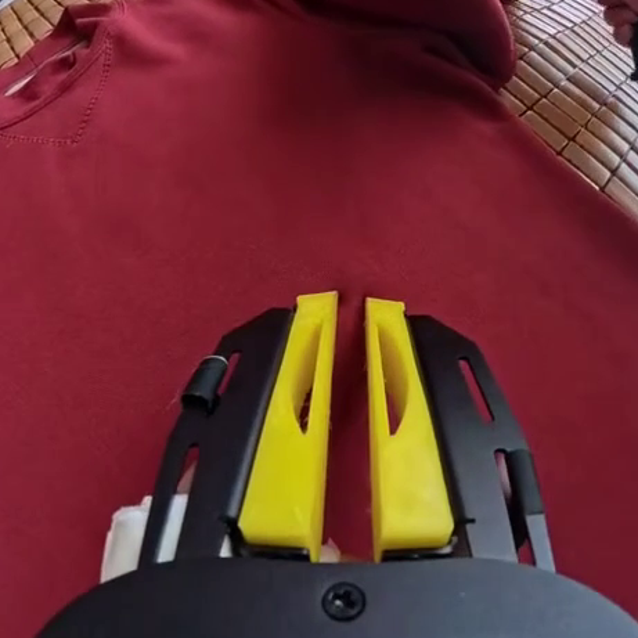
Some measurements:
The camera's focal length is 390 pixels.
the spot at 166,298 distance from lens ... 0.174 m
the spot at 230,39–the spot at 166,298 distance ... 0.196 m
depth at the spot at 49,500 ... 0.144 m
the spot at 132,79 depth estimate ... 0.221 m
measured depth of the spot at 403,61 ... 0.218 m
sensor-to-spot at 544,397 distance ... 0.162 m
